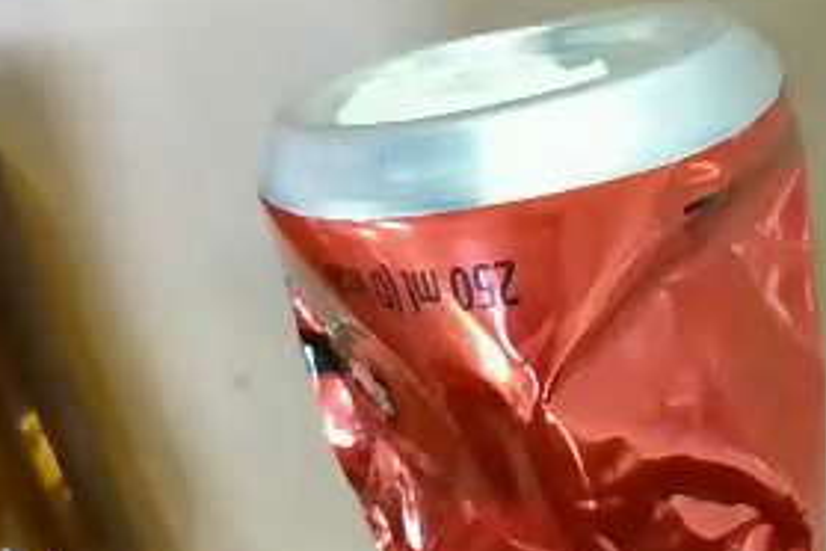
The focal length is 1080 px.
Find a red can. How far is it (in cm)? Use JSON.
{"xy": [546, 232], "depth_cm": 9.2}
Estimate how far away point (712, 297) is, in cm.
10.0
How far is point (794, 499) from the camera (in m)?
0.107
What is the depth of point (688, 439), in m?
0.101
